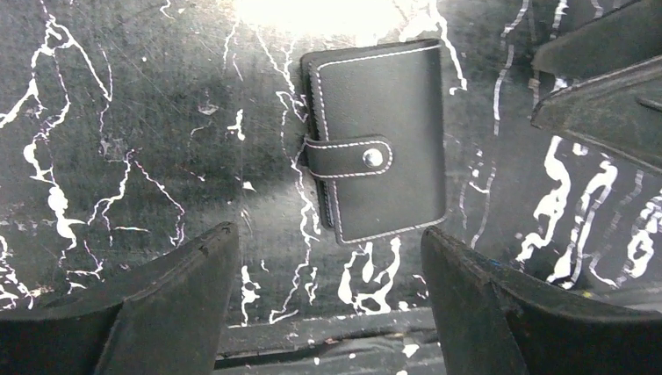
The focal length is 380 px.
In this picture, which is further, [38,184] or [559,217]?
[559,217]

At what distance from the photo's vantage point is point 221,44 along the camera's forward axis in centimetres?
19.0

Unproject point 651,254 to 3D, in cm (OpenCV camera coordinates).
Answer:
(27.1, 5.7, 31.5)

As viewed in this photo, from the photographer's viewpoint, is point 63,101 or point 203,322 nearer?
point 203,322

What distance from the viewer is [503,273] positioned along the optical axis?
94mm

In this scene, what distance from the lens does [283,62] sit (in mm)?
199

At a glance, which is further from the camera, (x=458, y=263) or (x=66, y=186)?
(x=66, y=186)

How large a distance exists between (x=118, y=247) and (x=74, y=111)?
0.076m

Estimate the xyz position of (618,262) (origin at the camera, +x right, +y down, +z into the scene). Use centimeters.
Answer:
(23.9, 6.2, 31.0)

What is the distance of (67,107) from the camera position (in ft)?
0.602

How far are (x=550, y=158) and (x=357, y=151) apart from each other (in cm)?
15.1

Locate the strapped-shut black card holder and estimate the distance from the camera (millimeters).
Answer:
(377, 155), 196 millimeters

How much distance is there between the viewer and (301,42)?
0.649 feet

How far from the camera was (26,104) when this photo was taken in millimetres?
179

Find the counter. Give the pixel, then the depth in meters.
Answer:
[99, 105], 0.186 meters

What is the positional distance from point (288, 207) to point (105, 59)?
4.70 inches

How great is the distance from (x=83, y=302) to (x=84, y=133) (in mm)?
145

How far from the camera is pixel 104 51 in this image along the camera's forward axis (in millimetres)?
179

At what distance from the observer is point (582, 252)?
296mm
